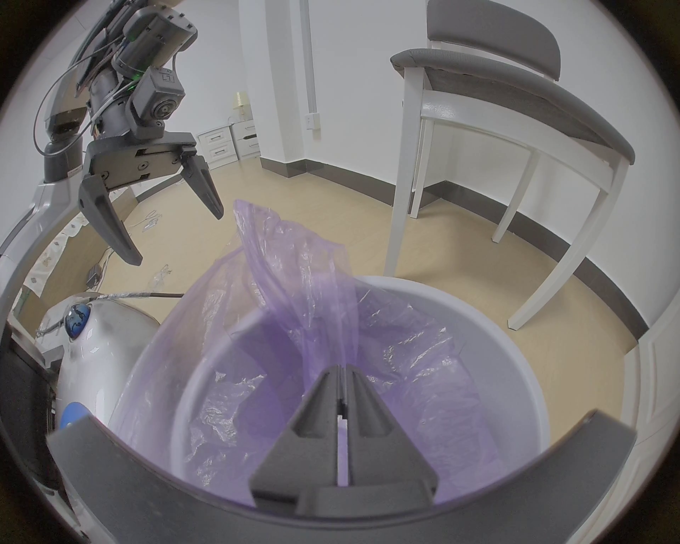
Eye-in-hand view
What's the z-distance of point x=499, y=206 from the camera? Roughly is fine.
It's roughly 58 centimeters from the lens.

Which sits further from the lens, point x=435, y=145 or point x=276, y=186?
That would be point x=276, y=186.

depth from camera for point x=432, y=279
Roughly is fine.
Its depth is about 44 centimeters.

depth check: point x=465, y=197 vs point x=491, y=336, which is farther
I'd go with point x=465, y=197.

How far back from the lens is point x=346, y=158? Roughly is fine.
79 centimeters from the camera.

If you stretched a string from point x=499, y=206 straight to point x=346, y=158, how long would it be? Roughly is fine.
Just about 72 centimeters.

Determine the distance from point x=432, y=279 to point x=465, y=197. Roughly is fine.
Best guess: 54 centimeters.

